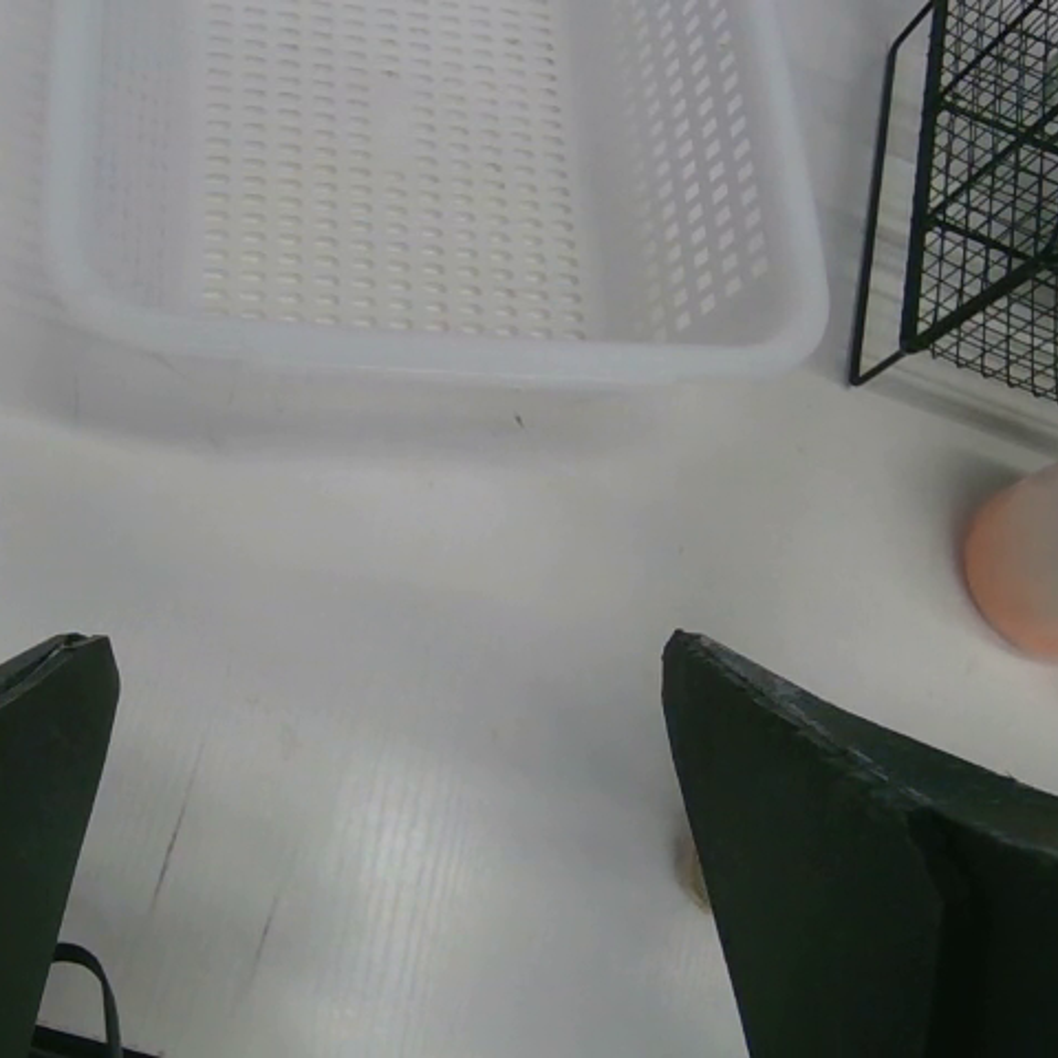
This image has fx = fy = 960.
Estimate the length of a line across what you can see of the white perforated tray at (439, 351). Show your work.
Physical span ≈ 26.4 cm
Edge pixels: (45, 193), (810, 193)
Span in pixels = 810 − 45 = 765 px
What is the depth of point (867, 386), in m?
0.456
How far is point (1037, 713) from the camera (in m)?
0.420
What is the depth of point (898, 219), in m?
0.488
